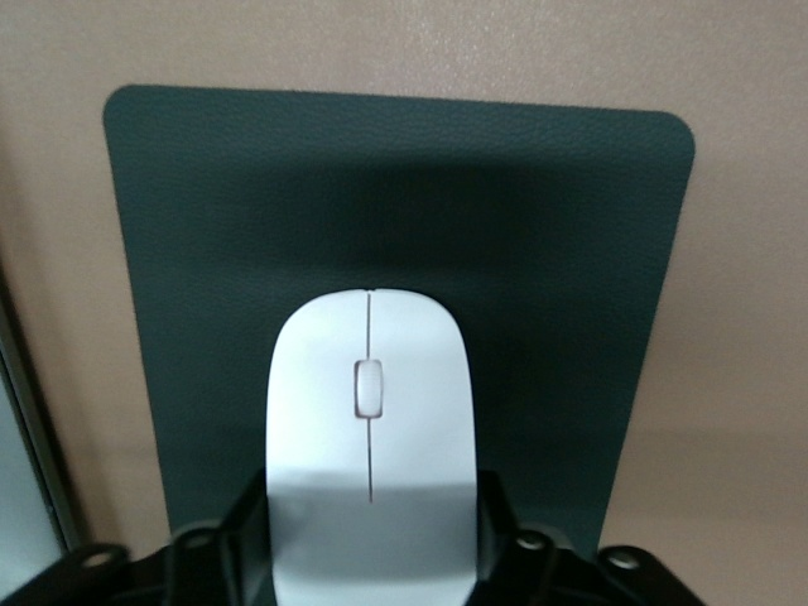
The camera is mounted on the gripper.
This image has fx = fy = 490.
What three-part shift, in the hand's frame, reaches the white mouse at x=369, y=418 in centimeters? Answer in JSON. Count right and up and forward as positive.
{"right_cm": -0.1, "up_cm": 3.3, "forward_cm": -2.4}
